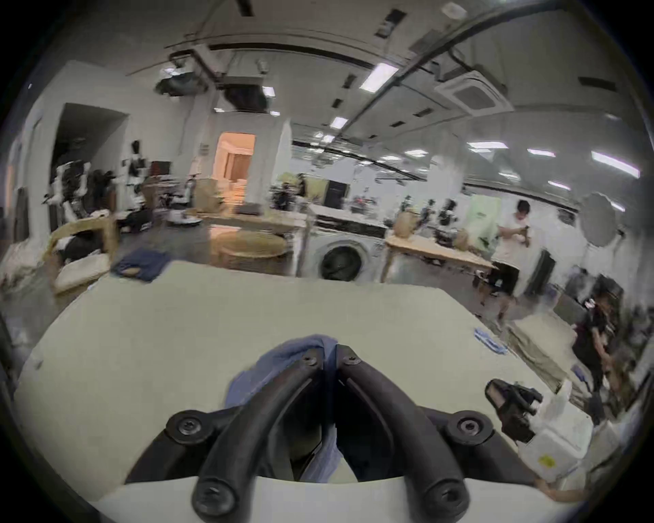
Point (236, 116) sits 436.1 cm from the camera.
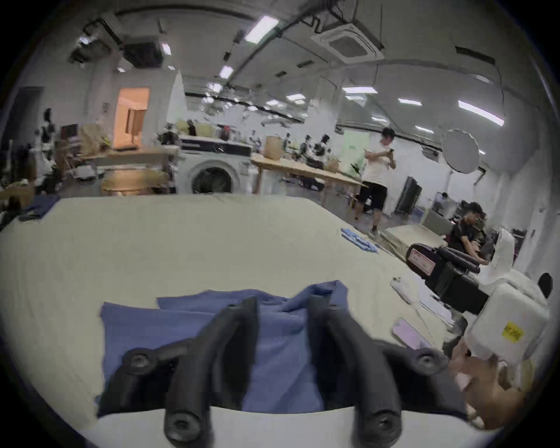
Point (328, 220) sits 94.4 cm from the camera.
